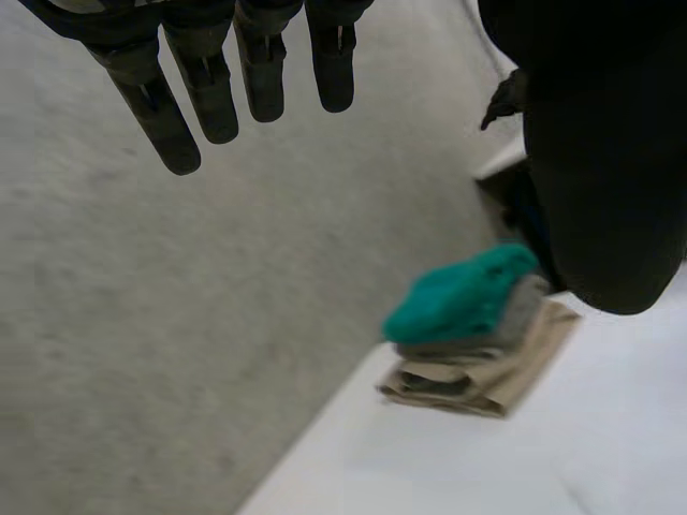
Report the depth value at the point at (277, 145). Measure in cm. Leave out the unit.

97.8

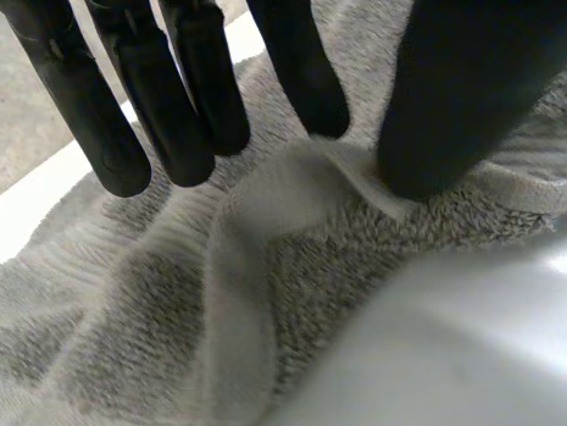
Report the depth value at the point at (248, 17). Measure in cm. Leave out the unit.

65.5

